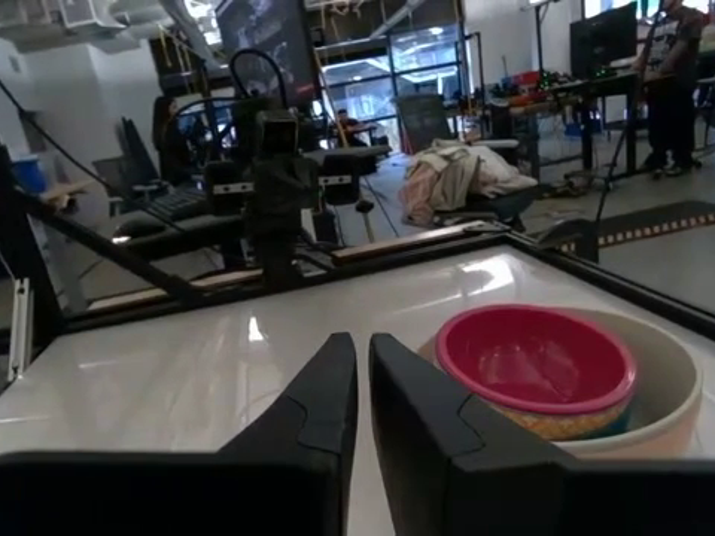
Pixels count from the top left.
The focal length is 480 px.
### need distance the point at <525, 64> to the point at <684, 359>
Report lengths in centimetres. A rough figure will do.
491 cm

### Which one is more distant from the lens: the point at <684, 359> or the point at <575, 170>?
the point at <575, 170>

### Tell me: the point at <545, 308> or the point at <525, 64>, which is nearer the camera?
the point at <545, 308>

### I'd like the distance from the camera to the point at <145, 235>. Report lengths in centimetres. A rough figure will do.
100 cm

### So which is further, the point at <328, 29> or the point at <282, 198>?
the point at <328, 29>

### For the log: distance between the point at <575, 170> and the point at <282, 198> in centimetres? A rough figure will do.
426 cm

